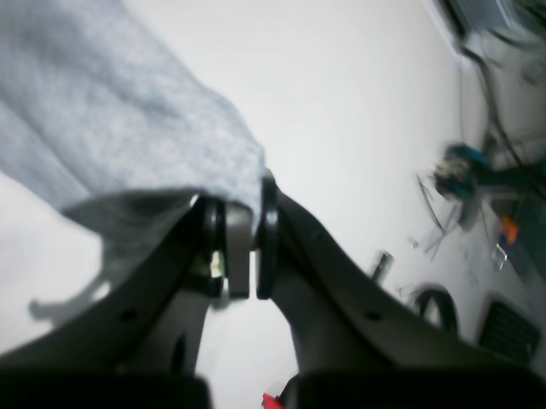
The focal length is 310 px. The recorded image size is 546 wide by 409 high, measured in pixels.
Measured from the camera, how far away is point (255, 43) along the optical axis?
29.1 centimetres

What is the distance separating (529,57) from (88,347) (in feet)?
2.466

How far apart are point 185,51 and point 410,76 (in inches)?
12.14

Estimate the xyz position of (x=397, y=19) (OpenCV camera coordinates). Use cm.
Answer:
(15.3, -23.0, 40.0)

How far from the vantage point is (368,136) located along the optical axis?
39.3cm

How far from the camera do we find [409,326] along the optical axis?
0.057 m

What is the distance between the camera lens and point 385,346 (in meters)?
0.051

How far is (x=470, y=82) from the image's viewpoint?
0.498 m

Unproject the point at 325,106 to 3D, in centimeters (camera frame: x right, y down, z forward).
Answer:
(5.6, -10.8, 34.9)

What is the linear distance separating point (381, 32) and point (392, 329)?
1.369 feet

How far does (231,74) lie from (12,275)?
0.232 m

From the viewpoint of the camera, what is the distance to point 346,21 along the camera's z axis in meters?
0.353

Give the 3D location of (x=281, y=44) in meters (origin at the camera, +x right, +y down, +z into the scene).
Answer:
(0.008, -0.157, 0.308)

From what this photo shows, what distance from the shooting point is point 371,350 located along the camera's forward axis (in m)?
0.052

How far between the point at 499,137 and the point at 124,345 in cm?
64.8

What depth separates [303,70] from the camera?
0.326 meters

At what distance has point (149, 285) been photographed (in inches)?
2.53
